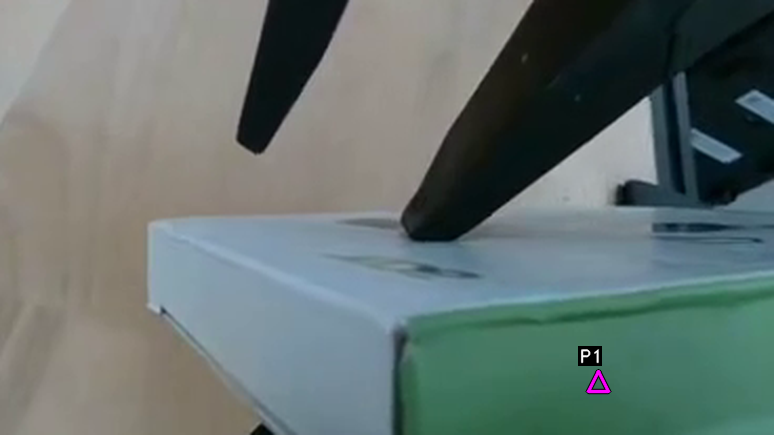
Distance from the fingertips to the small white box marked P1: 6cm.
